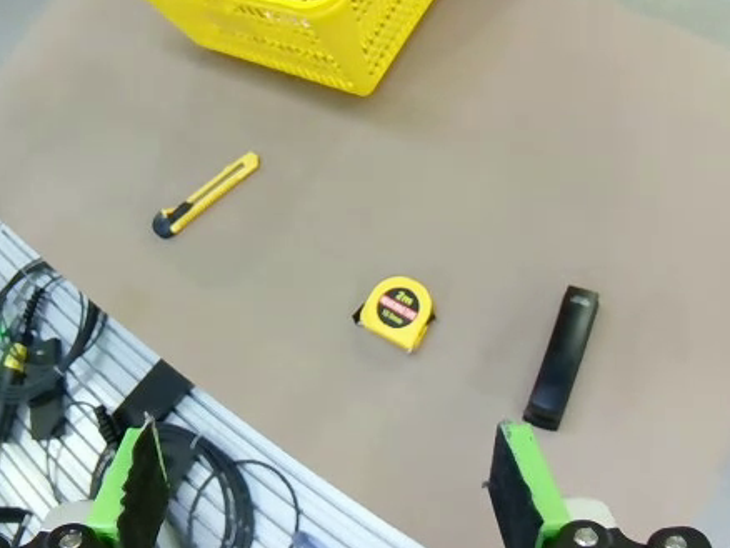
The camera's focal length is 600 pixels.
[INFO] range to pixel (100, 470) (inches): 29
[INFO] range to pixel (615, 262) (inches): 21
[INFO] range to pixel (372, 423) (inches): 21
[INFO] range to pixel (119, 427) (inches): 29
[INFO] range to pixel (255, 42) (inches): 25
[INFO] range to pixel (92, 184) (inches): 29
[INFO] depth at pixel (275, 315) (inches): 23
